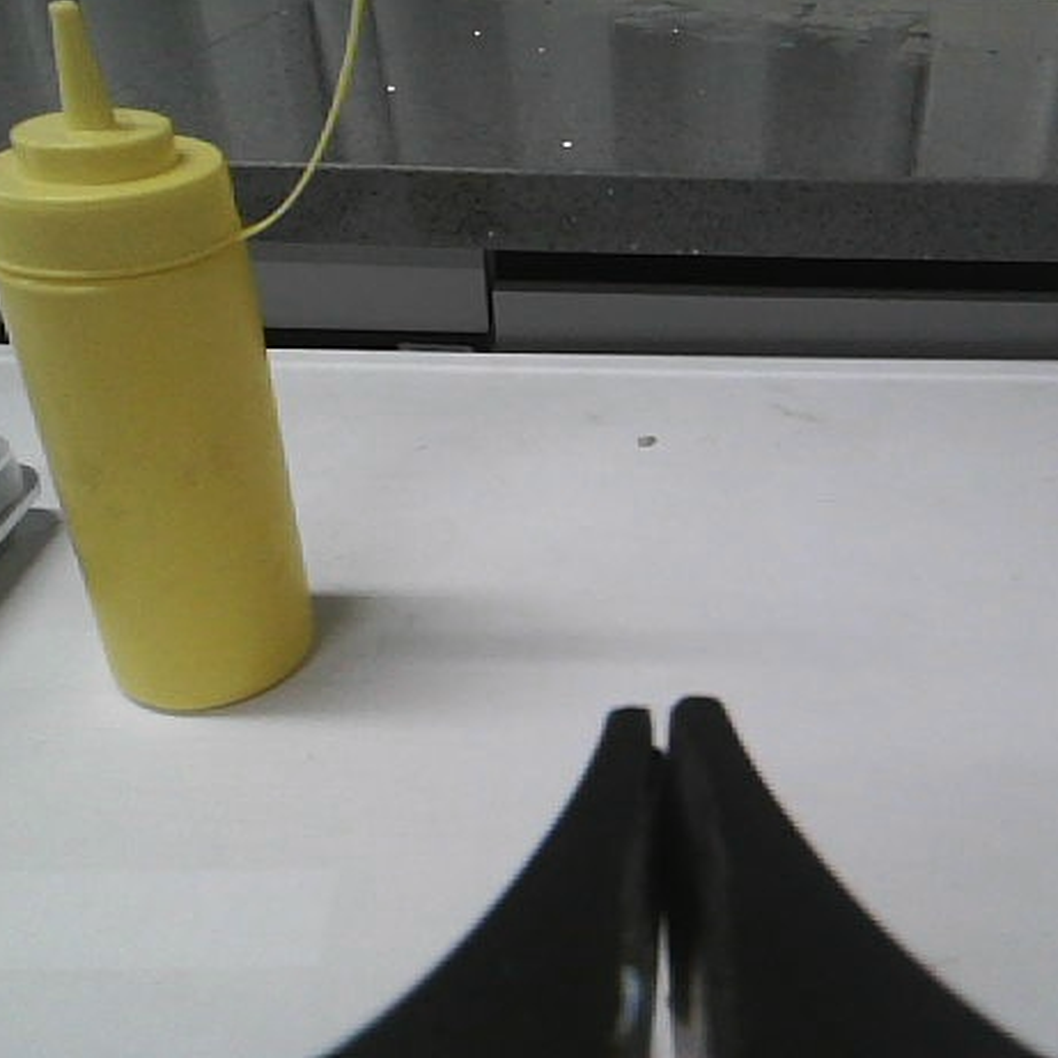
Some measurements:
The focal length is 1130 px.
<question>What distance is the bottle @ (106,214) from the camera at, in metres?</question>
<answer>0.270 m</answer>
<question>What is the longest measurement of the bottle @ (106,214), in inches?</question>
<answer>7.7 in</answer>
